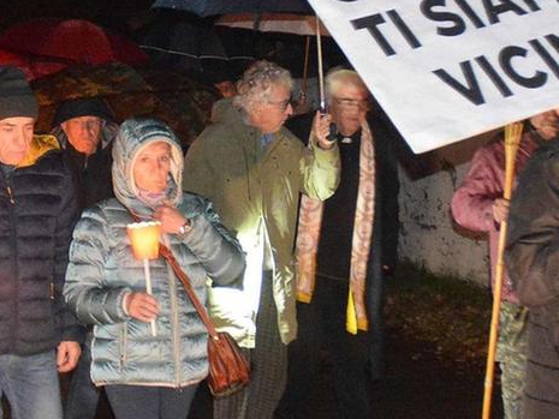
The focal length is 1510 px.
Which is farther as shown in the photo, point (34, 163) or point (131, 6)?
point (131, 6)

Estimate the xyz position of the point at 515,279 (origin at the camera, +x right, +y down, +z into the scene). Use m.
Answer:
(0.69, 0.20, 4.42)

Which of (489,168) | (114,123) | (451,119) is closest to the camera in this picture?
(451,119)

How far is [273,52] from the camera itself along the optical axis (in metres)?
14.3

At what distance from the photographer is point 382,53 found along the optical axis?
14.8 feet

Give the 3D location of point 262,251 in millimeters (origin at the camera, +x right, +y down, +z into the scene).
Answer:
(-81, 202, 7232)

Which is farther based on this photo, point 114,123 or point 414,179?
point 414,179

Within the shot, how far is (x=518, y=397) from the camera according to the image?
24.2ft

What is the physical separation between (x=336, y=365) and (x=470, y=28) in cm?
349

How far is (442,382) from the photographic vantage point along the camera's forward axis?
33.4 feet

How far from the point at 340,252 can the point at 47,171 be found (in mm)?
2331

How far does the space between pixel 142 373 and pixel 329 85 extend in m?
2.58

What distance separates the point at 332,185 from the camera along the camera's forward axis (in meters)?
7.22

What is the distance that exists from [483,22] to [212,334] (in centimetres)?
169

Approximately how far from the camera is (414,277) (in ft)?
47.6

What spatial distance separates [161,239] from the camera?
219 inches

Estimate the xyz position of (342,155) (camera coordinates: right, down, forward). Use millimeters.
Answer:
(320, -277, 7733)

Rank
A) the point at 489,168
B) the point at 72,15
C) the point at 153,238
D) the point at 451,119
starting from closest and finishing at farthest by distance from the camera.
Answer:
the point at 451,119, the point at 153,238, the point at 489,168, the point at 72,15

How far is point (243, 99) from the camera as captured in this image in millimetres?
7245

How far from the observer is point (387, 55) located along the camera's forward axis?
4520 mm

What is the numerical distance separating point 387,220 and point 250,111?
3.72ft

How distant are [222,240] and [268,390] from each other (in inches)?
77.5

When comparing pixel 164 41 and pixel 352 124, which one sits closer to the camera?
pixel 352 124
